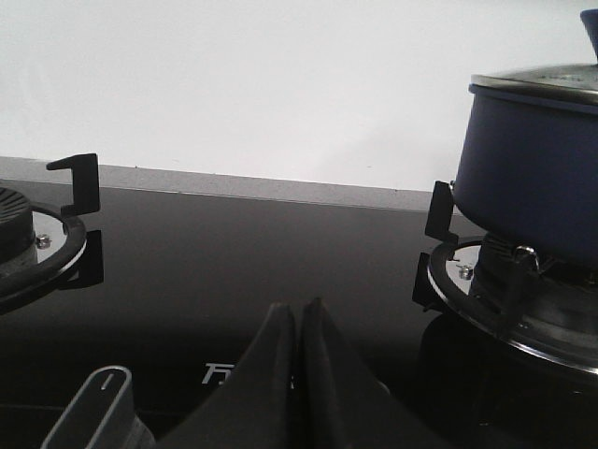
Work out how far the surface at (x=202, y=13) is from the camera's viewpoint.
Close to 51.1 cm.

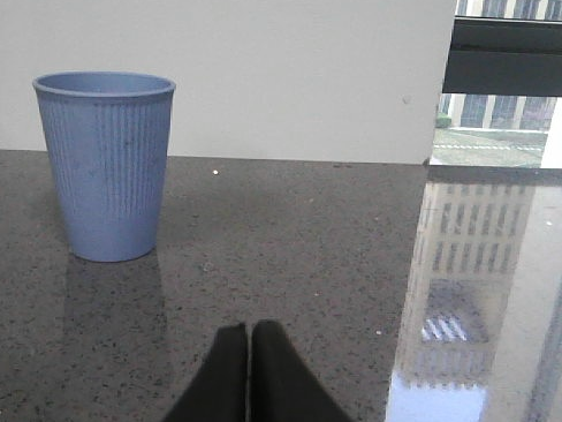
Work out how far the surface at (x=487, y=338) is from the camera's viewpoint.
Close to 30.4 cm.

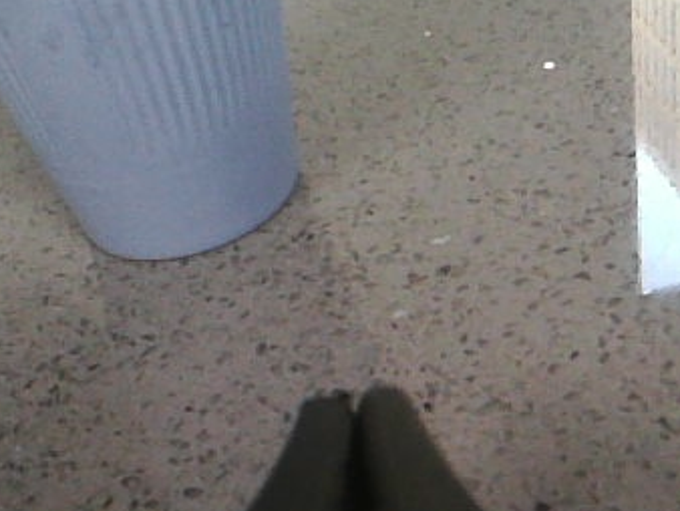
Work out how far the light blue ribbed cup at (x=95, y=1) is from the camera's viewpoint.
Close to 18.3 cm.

